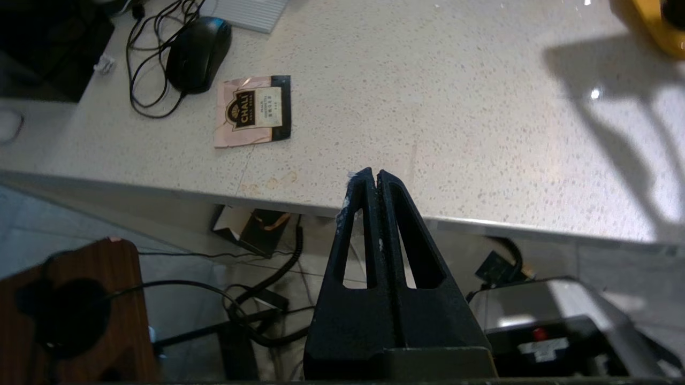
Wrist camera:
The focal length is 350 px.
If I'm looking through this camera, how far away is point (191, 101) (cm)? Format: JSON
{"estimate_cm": 44.2}

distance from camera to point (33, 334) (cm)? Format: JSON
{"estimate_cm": 41.1}

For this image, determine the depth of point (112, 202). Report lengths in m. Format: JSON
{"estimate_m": 0.709}

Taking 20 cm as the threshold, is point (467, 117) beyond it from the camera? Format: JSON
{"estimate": true}

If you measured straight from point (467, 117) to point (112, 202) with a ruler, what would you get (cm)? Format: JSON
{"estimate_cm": 70.3}

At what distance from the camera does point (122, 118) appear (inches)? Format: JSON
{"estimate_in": 17.9}

